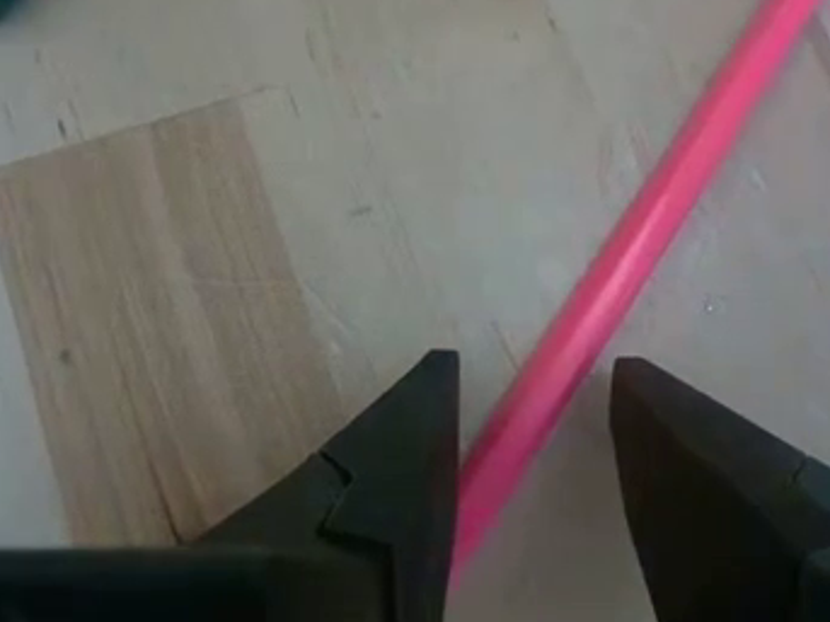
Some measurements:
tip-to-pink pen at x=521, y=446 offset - 0 cm to the left / 0 cm down / 1 cm back
